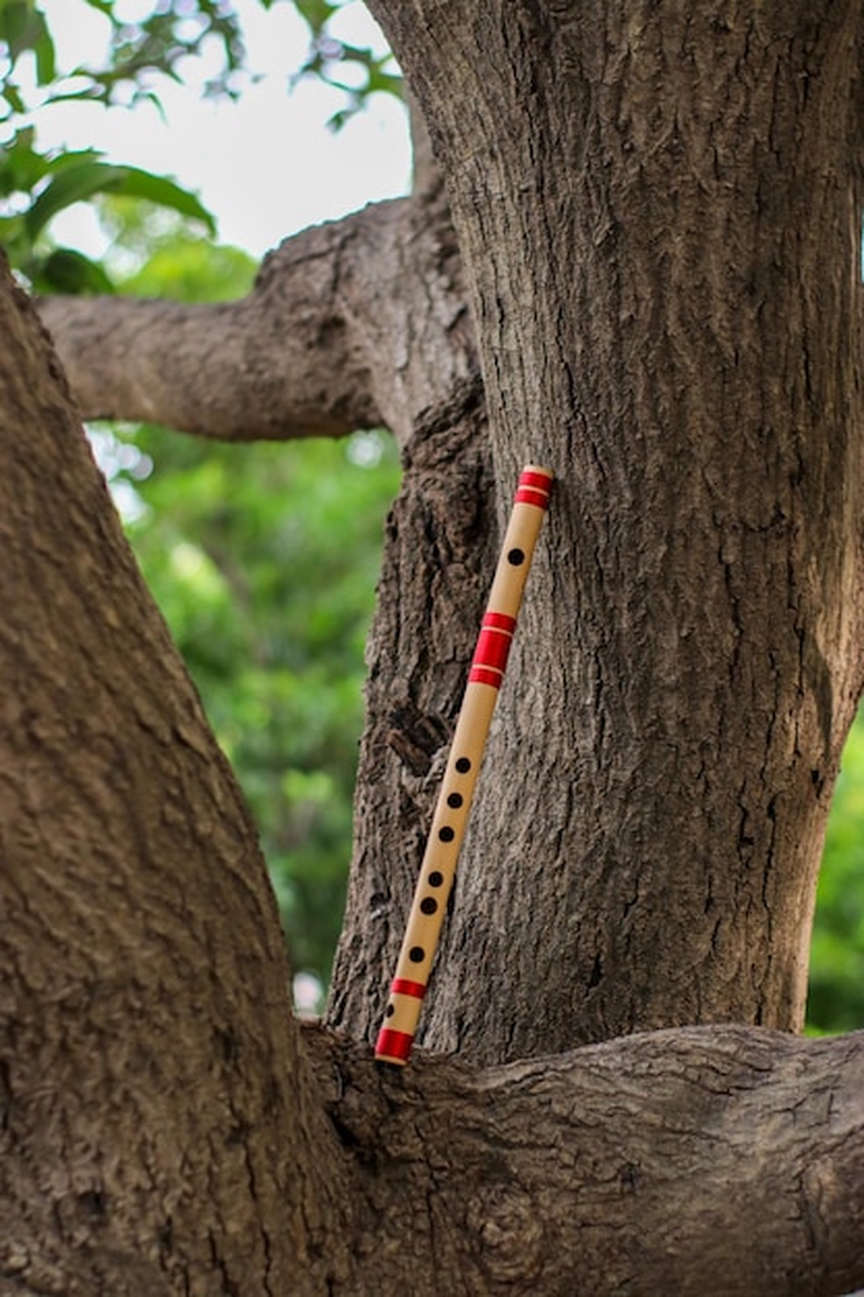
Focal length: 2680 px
Side to side, the width of the bamboo flute is about two centimetres.
In this photo, of the bamboo flute and the green leaf @ (110, 181), the more distant one is the green leaf.
The span of the bamboo flute along its longest direction is forty-two centimetres.
